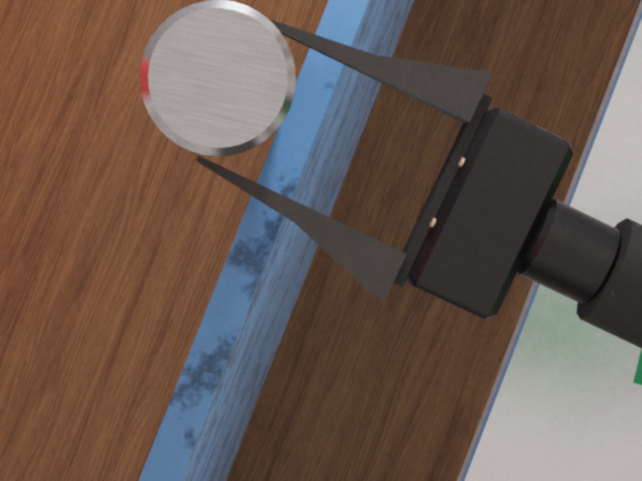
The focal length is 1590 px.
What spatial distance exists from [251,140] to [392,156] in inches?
42.26

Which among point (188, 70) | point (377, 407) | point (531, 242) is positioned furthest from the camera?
point (377, 407)

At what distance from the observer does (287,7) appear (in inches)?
72.09

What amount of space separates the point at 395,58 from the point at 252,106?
0.299ft

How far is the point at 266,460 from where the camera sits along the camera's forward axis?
5.907 ft

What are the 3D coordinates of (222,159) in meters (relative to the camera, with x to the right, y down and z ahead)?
(-0.113, -0.092, 1.821)

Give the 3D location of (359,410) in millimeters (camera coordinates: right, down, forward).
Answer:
(44, 193, 1804)

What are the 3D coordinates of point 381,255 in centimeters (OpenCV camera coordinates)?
(3.1, 0.8, 80.6)

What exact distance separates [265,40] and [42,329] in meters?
1.114

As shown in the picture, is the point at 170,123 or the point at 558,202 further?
the point at 558,202

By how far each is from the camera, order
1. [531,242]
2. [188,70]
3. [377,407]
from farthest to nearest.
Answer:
[377,407] > [531,242] > [188,70]

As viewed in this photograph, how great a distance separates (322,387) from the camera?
5.923ft

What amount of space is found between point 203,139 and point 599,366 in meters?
0.473

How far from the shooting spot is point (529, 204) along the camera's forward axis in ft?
2.649

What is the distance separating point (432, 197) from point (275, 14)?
3.455ft

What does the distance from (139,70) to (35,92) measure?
0.122 meters

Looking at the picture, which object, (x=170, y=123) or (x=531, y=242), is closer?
(x=170, y=123)

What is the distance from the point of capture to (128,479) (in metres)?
1.799

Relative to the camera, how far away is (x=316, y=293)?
1812mm

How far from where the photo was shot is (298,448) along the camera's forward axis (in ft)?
5.910

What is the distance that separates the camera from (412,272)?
2.654 ft

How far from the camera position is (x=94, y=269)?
181.3 cm
